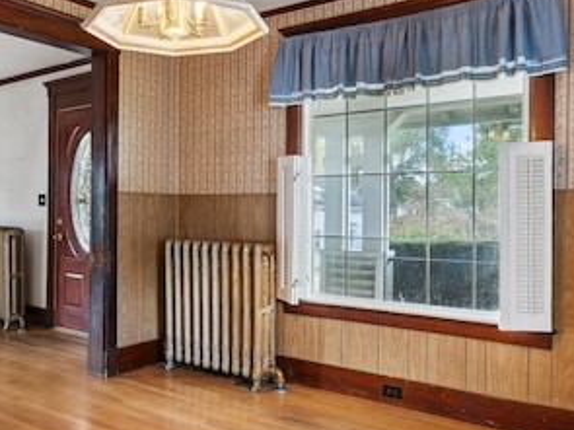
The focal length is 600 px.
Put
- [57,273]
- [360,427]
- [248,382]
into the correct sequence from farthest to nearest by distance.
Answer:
[57,273], [248,382], [360,427]

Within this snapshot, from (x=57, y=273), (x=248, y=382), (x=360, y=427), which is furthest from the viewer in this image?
(x=57, y=273)

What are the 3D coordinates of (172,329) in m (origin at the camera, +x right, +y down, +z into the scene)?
(-0.86, 0.85, 4.31)

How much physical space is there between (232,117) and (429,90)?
1.39 meters

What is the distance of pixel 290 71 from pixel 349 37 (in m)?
0.43

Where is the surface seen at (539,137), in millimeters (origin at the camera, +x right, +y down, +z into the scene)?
(1295, -410, 3424)

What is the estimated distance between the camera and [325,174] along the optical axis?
4.12 meters

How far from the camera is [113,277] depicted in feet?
13.6

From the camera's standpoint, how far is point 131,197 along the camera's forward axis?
429cm

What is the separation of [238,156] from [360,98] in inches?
38.3

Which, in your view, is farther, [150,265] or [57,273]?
[57,273]

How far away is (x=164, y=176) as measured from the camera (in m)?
4.57

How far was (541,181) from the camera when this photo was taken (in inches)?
133

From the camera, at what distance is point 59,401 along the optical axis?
136 inches

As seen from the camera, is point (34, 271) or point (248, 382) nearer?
point (248, 382)

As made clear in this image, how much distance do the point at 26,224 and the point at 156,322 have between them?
2.31 m

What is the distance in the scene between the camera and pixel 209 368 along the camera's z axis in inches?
166

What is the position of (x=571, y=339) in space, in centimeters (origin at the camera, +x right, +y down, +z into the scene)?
(142, 64, 337)

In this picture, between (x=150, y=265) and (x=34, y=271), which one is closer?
(x=150, y=265)

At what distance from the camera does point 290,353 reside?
4.15m

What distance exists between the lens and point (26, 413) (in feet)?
10.5

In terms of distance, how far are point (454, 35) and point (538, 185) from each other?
95cm

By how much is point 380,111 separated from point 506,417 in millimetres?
1908
